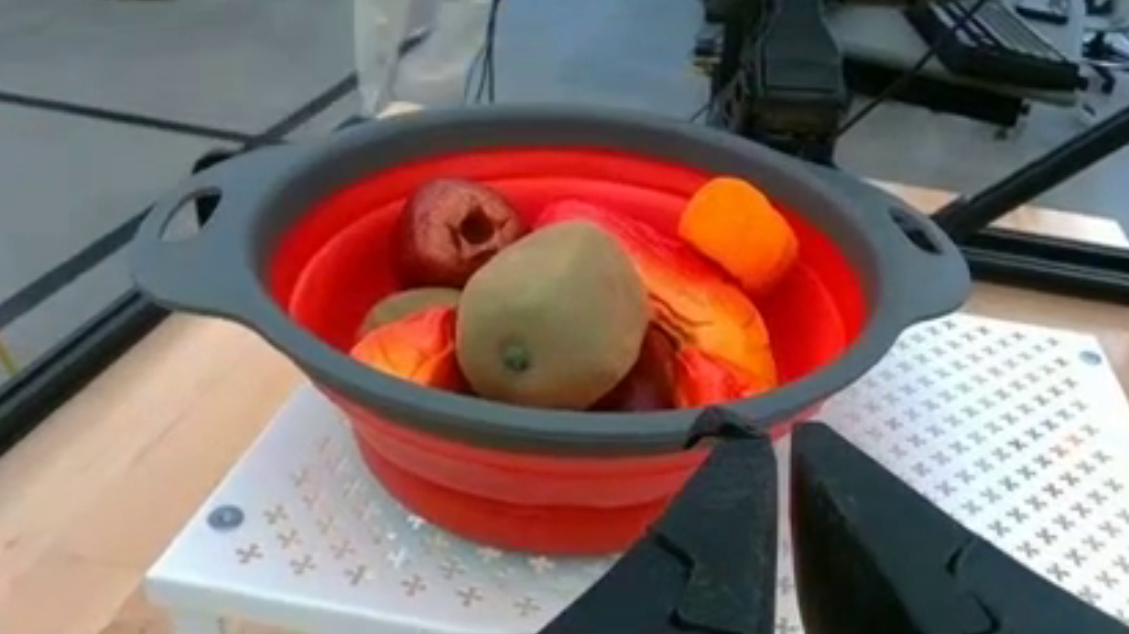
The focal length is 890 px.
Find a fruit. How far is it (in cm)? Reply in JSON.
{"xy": [553, 306], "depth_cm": 22.2}
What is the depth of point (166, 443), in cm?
46.4
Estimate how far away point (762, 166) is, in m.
0.333
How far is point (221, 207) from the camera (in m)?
0.249
